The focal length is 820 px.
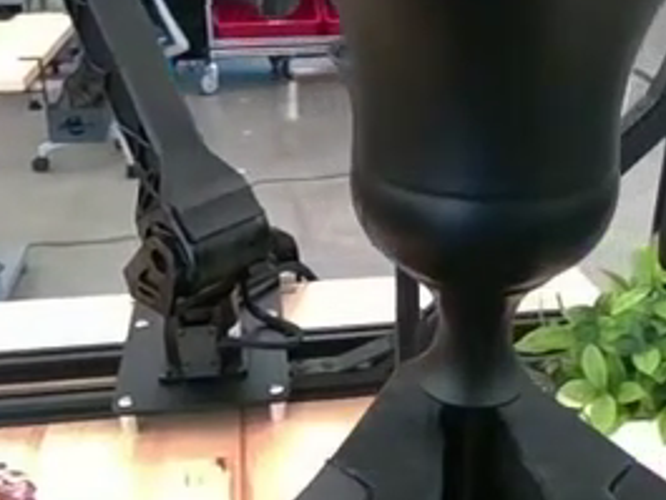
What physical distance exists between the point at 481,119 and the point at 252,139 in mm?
3451

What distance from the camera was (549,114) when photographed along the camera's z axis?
0.077 m

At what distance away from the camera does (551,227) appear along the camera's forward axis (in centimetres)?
8.1

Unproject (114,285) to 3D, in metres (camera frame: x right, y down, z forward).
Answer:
(-0.644, 0.106, 2.455)

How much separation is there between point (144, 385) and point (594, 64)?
21.95 inches

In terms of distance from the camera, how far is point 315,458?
0.560 meters

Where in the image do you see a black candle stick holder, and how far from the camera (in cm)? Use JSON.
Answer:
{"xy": [493, 56], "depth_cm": 7.4}

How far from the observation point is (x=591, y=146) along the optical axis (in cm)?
8.0

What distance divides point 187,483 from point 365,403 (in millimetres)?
146

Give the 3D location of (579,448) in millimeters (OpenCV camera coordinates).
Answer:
(24, 19, 77)

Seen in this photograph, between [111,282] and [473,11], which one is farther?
[111,282]

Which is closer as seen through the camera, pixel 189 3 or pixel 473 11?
pixel 473 11

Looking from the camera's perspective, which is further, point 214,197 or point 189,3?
point 189,3

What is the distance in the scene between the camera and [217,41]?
12.975 ft

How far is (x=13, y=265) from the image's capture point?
100.51 inches

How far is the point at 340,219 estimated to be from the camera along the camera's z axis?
9.077 feet

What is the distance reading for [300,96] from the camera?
13.180 ft

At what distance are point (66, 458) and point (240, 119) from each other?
3243 mm
